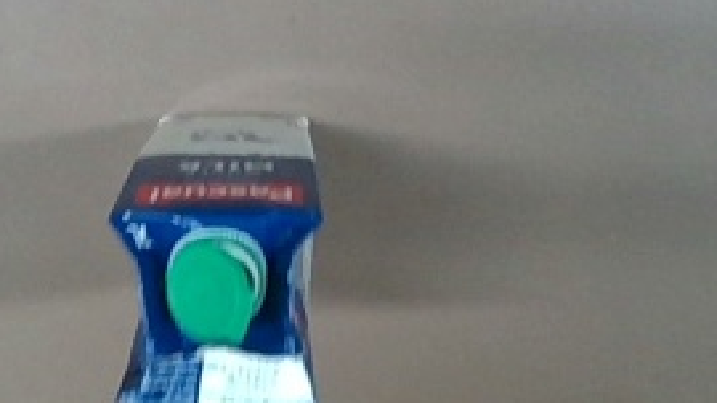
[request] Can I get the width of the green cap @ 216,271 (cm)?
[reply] 3.1 centimeters
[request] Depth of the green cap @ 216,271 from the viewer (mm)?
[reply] 328 millimeters
